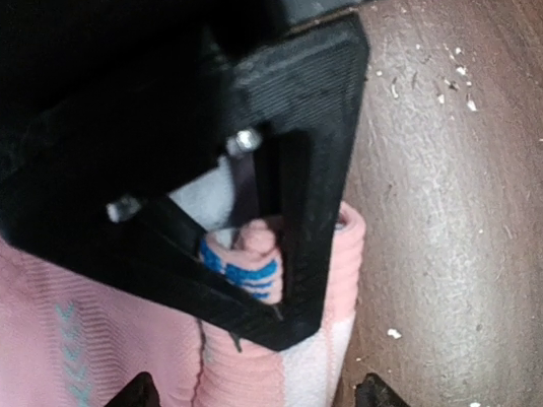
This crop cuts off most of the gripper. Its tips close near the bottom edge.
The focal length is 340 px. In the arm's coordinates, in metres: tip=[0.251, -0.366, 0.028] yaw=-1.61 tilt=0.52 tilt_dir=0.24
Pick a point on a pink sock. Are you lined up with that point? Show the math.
Pink sock: at (261, 399)
Where the gripper would land: (257, 393)
Error right in the image ≈ 0.002 m
Error up in the image ≈ -0.001 m
Image right, in the arm's axes = (cos(yaw), sin(yaw)) = (cos(-1.61), sin(-1.61)) = (-0.039, -0.999)
Image up, in the arm's axes = (-sin(yaw), cos(yaw)) = (0.999, -0.039)
Move = error right × image right + error up × image up = 0.002 × (-0.039, -0.999) + (-0.001) × (0.999, -0.039) = (-0.001, -0.002) m
Target = tip + move = (0.251, -0.366) + (-0.001, -0.002) = (0.250, -0.368) m
Length of the move = √((-0.001)² + (-0.002)²) = 0.002 m
Lined up (within 0.02 m)? 0.002 < 0.02, so yes
